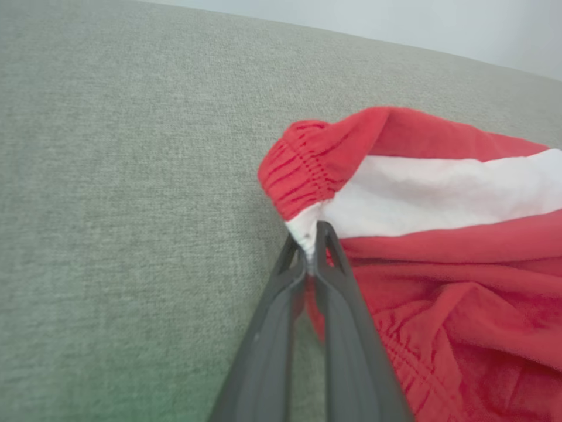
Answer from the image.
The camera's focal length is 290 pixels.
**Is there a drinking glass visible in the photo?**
No, there is no drinking glass visible in the photo.

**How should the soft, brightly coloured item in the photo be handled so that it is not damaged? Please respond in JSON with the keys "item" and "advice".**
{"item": "red and white fabric", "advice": "Pinch a fold gently but securely, lift it slowly, and avoid pulling hard on the stitching."}

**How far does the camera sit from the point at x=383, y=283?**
115 mm.

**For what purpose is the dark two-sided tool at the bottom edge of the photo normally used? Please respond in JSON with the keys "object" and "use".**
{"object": "gripper", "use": "grasping and holding items"}

